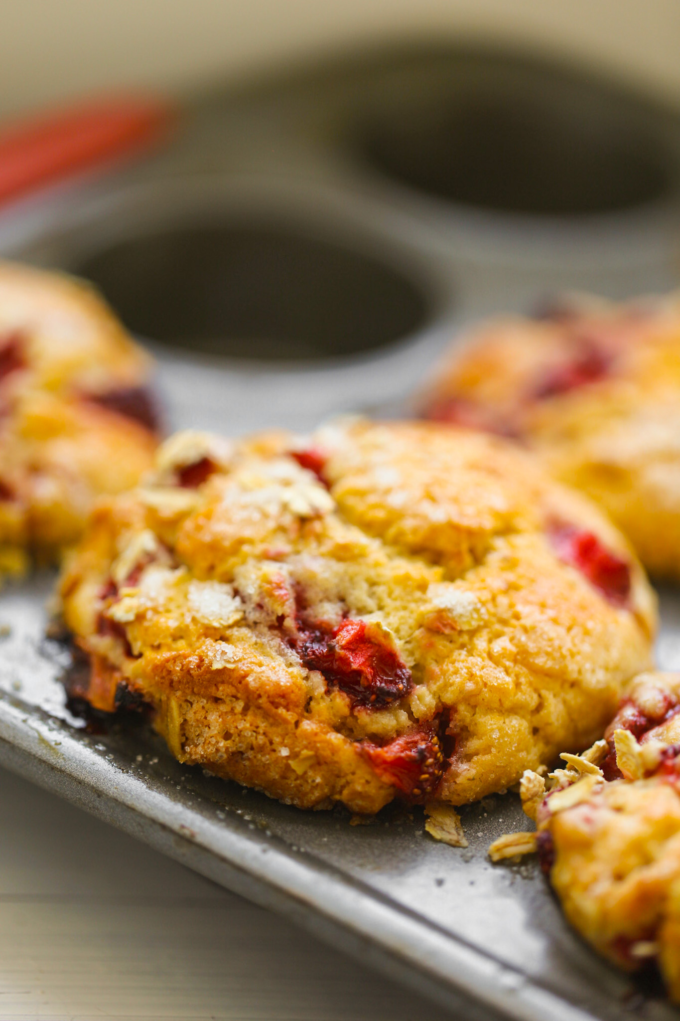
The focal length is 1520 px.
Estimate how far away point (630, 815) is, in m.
0.189
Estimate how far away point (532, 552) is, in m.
0.229
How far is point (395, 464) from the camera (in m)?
0.234
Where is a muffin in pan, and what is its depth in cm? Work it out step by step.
Location: (358, 611)
Endpoints: (60, 591), (651, 632)
Size in pixels = √((651 - 60)² + (632 - 591)²) = 592 px
Physical size ≈ 8.5 cm
Distance = focal length × physical size / size in pixels = 1520 × 8.5 / 592 = 21.8 cm
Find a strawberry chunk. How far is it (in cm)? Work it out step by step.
Location: (355, 662)
Endpoints: (299, 628), (407, 692)
Size in pixels = √((407 - 299)² + (692 - 628)²) = 126 px
Physical size ≈ 1.7 cm
Distance = focal length × physical size / size in pixels = 1520 × 1.7 / 126 = 20.5 cm
